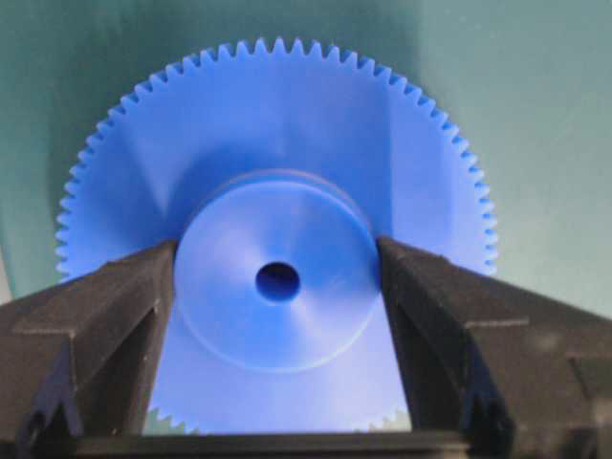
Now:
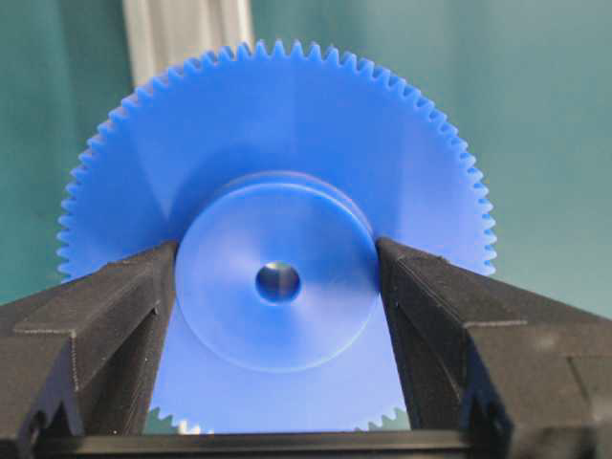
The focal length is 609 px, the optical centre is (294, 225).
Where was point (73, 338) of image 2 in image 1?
on the gripper
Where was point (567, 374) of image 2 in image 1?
on the gripper
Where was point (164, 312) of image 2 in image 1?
moved
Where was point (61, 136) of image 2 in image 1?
out of view
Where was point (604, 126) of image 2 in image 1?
out of view
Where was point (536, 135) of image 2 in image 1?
out of view
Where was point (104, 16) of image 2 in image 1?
out of view
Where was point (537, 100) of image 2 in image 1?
out of view
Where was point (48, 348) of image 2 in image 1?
on the gripper
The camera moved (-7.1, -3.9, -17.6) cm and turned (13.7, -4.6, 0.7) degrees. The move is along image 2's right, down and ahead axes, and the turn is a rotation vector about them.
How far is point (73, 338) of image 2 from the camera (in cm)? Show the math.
In image 1: it moves with the camera, so can't triangulate
Estimated depth ≈ 10.2 cm
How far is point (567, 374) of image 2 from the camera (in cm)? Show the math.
In image 1: it moves with the camera, so can't triangulate
Estimated depth ≈ 8.7 cm
